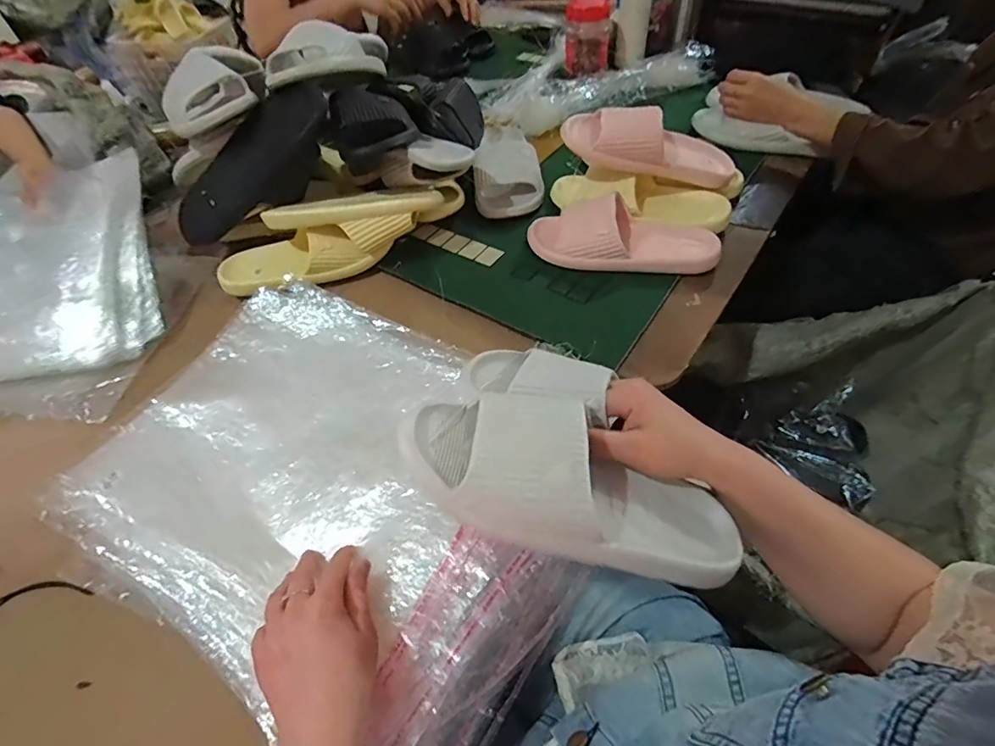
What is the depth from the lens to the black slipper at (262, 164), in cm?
69.8
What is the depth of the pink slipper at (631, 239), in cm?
68.2
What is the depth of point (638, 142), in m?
0.684
